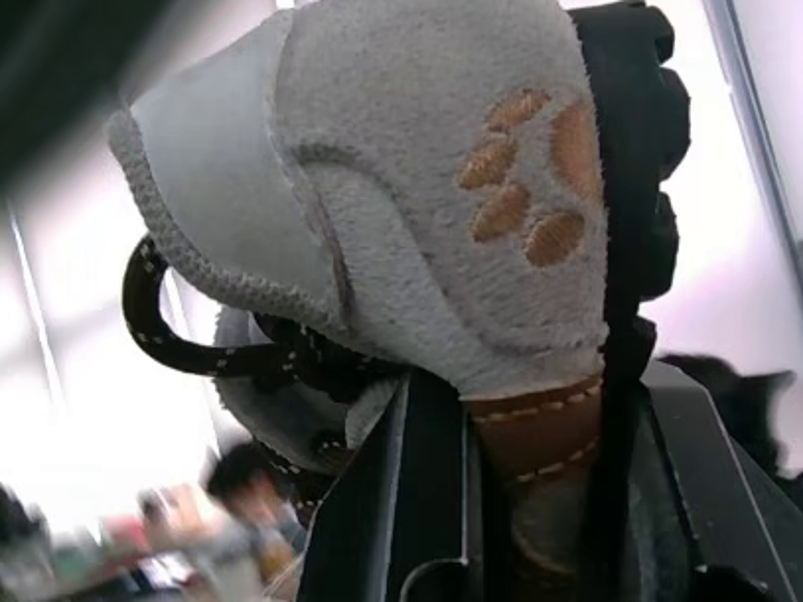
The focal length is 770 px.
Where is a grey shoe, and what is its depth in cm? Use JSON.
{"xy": [425, 164], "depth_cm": 7.3}
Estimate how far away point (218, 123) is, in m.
0.079
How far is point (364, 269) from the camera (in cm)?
7.6
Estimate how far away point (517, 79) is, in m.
0.073
